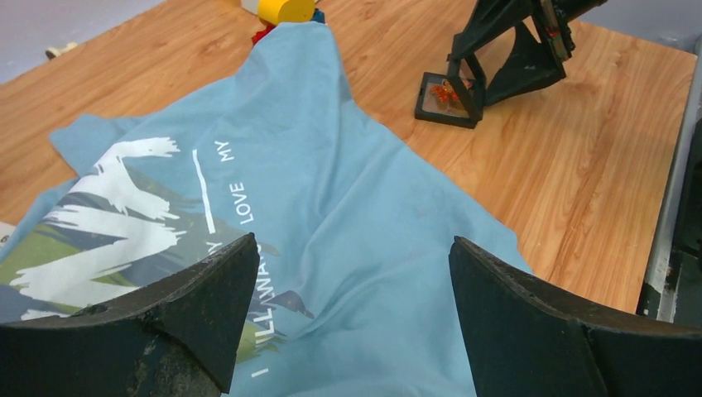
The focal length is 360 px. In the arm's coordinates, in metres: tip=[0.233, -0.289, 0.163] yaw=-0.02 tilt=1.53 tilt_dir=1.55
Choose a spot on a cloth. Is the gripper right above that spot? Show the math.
Cloth: at (331, 174)
Going straight down, the gripper lands at: (359, 338)
Gap right in the picture ~ -0.026 m
Gap up in the picture ~ 0.147 m
Picture right, in the arm's axes = (cos(yaw), sin(yaw)) = (cos(-0.02), sin(-0.02)) = (1.000, -0.020)
Picture up, in the arm's axes = (-sin(yaw), cos(yaw)) = (0.020, 1.000)
Move = gap right * picture right + gap up * picture up = -0.026 * (1.000, -0.020) + 0.147 * (0.020, 1.000) = (-0.023, 0.148) m
Goal = tip + move = (0.233, -0.289) + (-0.023, 0.148) = (0.210, -0.141) m
Length of the move = sqrt((-0.023)**2 + 0.148**2) = 0.150 m
Lined up (within 0.02 m)? 0.150 >= 0.02, so no
